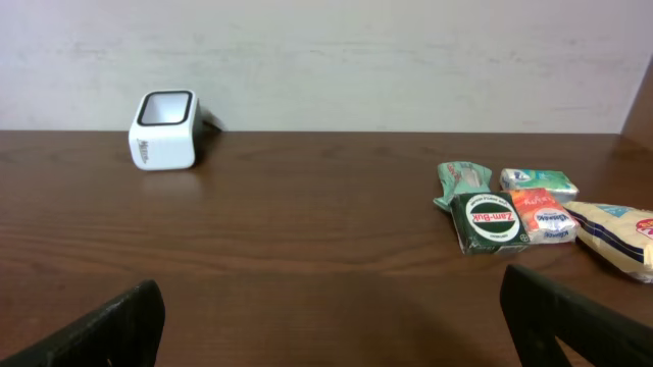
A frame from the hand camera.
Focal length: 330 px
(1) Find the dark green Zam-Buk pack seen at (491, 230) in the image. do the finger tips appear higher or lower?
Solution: Lower
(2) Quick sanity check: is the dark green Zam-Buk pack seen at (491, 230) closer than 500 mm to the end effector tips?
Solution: Yes
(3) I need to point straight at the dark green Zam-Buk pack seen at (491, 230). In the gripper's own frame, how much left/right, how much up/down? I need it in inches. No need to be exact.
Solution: Right: 7 in, down: 4 in
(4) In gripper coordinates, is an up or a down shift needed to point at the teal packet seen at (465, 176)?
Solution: Down
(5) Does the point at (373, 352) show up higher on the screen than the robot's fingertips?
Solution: No
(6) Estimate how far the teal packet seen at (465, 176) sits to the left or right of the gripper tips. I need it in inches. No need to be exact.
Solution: Right: 7 in
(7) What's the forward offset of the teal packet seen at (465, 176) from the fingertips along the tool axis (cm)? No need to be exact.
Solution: 31 cm
